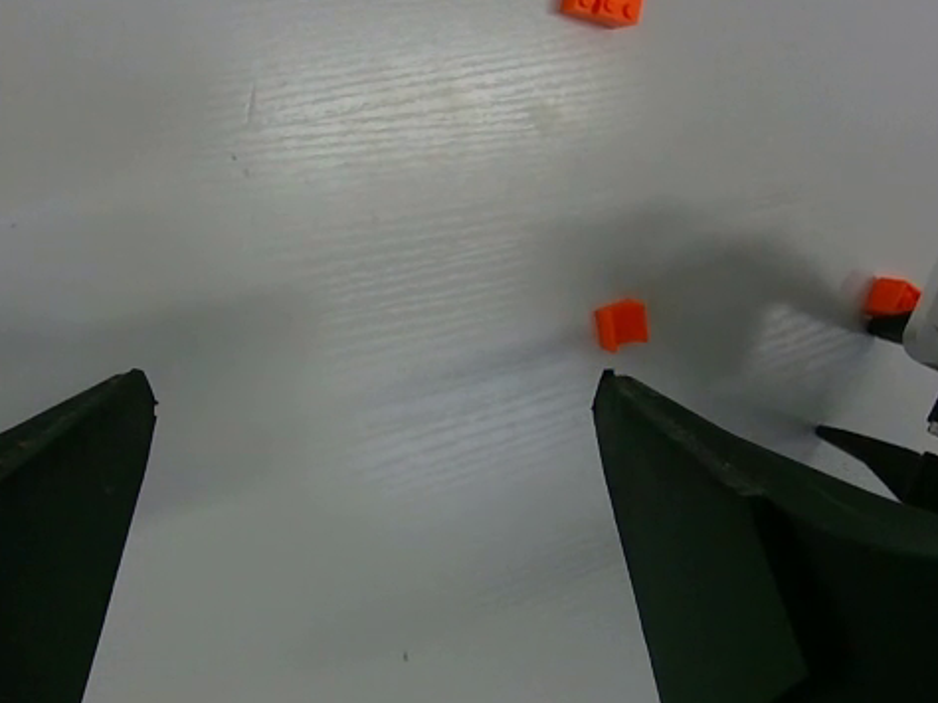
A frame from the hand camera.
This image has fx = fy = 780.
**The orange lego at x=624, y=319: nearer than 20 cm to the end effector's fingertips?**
Yes.

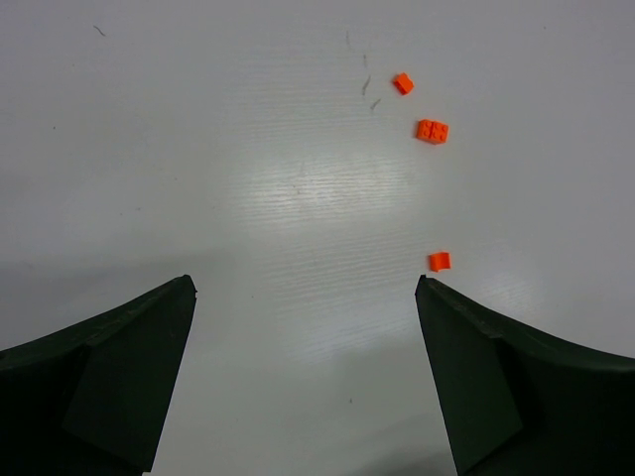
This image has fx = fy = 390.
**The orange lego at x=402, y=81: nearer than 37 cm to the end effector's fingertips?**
Yes.

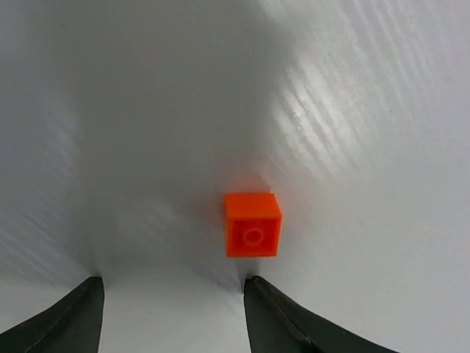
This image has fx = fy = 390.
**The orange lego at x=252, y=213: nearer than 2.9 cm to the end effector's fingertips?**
No.

